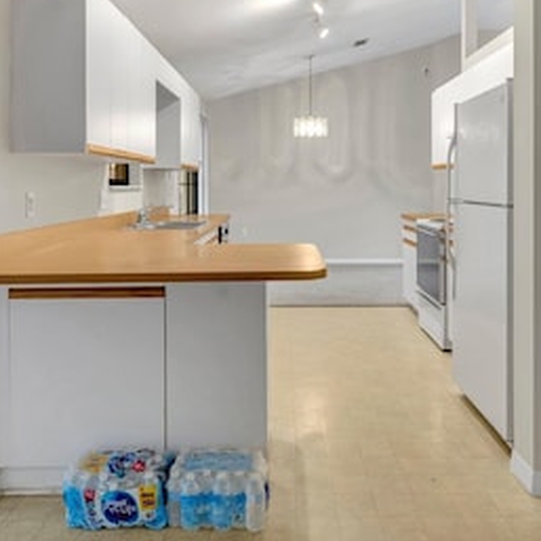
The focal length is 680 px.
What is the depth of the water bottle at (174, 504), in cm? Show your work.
Edges: (174, 477), (174, 527)
True size ≈ 17.6 cm
Size in the image = 527 - 477 = 50 px
Distance from the camera = focal length * true size / size in the image = 680 * 17.6 / 50 = 239.4 cm
